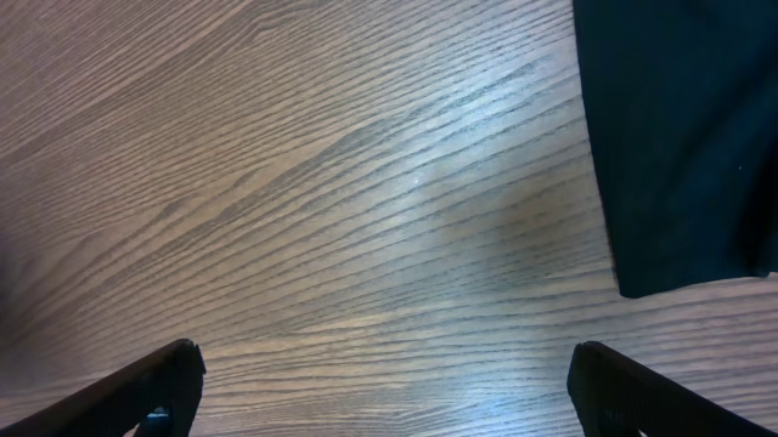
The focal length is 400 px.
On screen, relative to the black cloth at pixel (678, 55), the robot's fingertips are lower.
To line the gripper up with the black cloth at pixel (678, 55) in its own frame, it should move 0.144 metres right and 0.064 metres up.
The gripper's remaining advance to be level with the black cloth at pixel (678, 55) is 0.137 metres.
